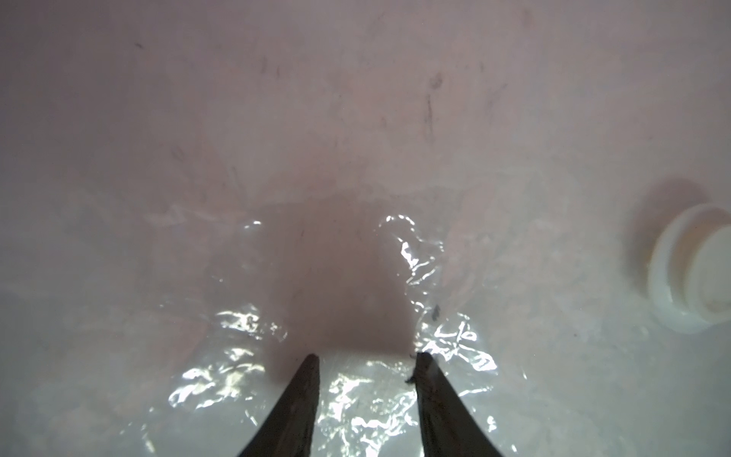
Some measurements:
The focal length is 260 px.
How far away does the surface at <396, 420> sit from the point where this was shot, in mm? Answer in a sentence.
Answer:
The camera sees the surface at <396, 420> at a depth of 105 millimeters.
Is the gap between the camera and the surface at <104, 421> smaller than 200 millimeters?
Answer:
Yes
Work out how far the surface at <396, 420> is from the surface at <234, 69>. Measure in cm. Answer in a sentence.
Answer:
In the real scene, the surface at <396, 420> and the surface at <234, 69> are separated by 13.6 centimeters, point to point.
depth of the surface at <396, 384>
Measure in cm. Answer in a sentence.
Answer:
Relative to the camera, the surface at <396, 384> sits at a depth of 10.4 centimeters.
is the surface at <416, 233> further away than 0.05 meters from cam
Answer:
Yes
